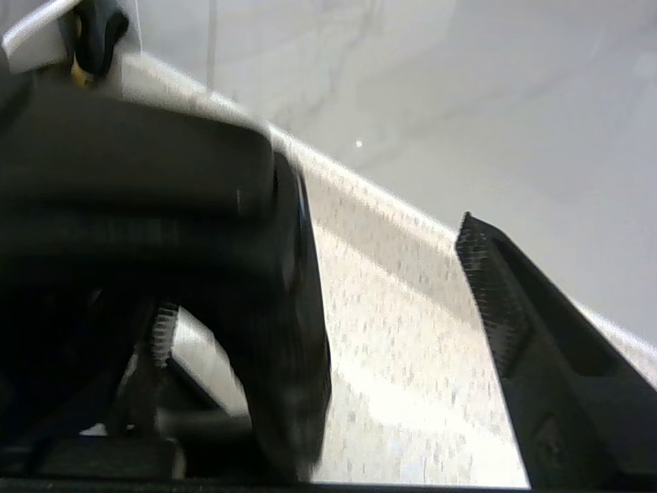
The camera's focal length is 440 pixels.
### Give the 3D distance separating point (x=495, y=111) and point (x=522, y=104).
Approximately 0.014 metres

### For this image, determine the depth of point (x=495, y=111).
Approximately 0.237 metres

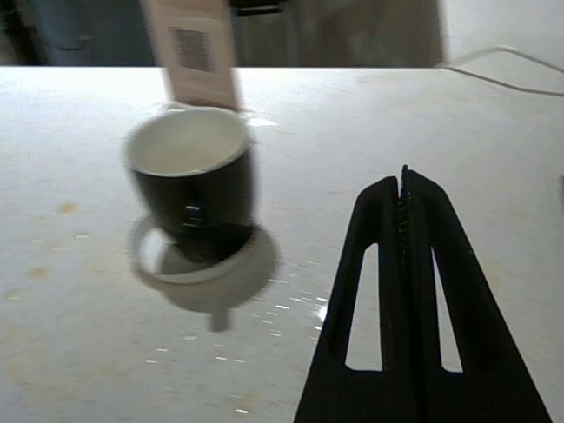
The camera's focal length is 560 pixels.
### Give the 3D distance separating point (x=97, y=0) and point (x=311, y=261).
Approximately 1.556 metres

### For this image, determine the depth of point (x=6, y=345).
Approximately 0.415 metres

